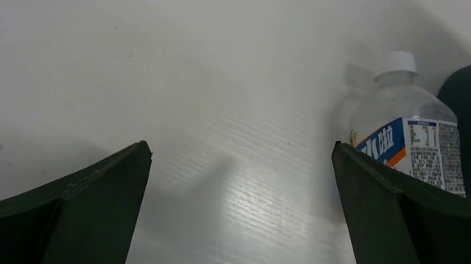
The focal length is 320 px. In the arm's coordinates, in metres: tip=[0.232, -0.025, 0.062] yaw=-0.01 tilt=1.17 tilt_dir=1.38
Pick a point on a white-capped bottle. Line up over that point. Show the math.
White-capped bottle: at (402, 126)
Going straight down, the gripper lands at: (203, 163)
Gap right in the image ≈ 0.114 m
Gap up in the image ≈ 0.022 m
Image right, in the arm's axes = (cos(yaw), sin(yaw)) = (cos(-0.01), sin(-0.01)) = (1.000, -0.010)
Image up, in the arm's axes = (-sin(yaw), cos(yaw)) = (0.010, 1.000)
Move = gap right × image right + gap up × image up = 0.114 × (1.000, -0.010) + 0.022 × (0.010, 1.000) = (0.114, 0.021) m
New position = tip + move = (0.232, -0.025) + (0.114, 0.021) = (0.346, -0.004) m
Distance to move = √(0.114² + 0.021²) = 0.116 m
Lined up before the move (within 0.02 m)? 0.116 ≥ 0.02, so no
